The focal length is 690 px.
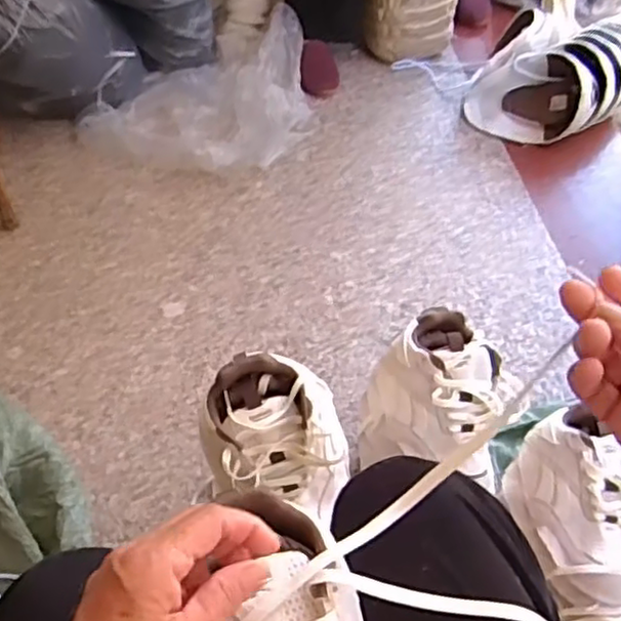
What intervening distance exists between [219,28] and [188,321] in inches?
32.22

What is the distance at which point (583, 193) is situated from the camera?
1.34 metres

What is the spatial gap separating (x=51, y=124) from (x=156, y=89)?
227mm

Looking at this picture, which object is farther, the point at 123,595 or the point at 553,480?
the point at 553,480

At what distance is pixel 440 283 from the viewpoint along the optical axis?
1144mm

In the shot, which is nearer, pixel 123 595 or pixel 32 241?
pixel 123 595

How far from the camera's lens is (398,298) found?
1119mm

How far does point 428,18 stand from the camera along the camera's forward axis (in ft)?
4.93

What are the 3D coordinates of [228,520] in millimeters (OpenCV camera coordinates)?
(-41, 105, 336)

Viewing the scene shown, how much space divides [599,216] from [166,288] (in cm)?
76.6

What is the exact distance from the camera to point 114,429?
946 mm

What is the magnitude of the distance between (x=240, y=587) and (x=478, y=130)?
1.23 meters

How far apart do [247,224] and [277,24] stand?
491mm

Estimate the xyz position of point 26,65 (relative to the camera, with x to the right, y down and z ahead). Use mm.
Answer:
(-501, -429, 1214)

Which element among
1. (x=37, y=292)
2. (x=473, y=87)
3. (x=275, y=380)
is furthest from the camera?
(x=473, y=87)

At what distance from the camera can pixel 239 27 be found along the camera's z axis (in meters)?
1.56

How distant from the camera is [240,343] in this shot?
3.452ft

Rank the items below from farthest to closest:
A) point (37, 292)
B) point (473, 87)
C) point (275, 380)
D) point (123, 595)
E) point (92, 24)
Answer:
point (473, 87) > point (92, 24) > point (37, 292) > point (275, 380) > point (123, 595)

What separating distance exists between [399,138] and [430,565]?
108.3cm

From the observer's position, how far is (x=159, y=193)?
1.30m

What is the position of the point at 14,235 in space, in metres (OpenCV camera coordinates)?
(-0.523, -0.133, 1.195)

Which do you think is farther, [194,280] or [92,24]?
[92,24]

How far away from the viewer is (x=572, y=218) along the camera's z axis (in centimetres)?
128.5
